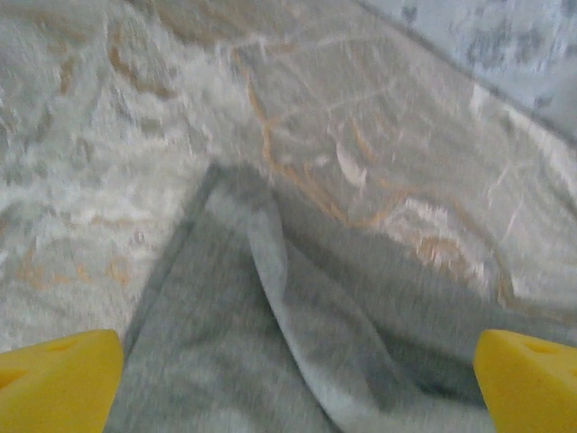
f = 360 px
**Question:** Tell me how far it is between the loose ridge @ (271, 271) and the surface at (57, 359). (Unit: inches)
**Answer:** 5.4

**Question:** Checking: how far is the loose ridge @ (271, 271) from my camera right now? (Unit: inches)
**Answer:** 8.1

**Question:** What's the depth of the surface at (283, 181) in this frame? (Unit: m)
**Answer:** 0.223

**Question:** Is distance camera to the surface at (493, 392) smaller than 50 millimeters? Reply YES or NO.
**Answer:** NO.

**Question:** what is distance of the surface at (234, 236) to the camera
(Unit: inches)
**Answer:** 8.5

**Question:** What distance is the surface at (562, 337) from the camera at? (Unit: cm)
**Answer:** 27.0

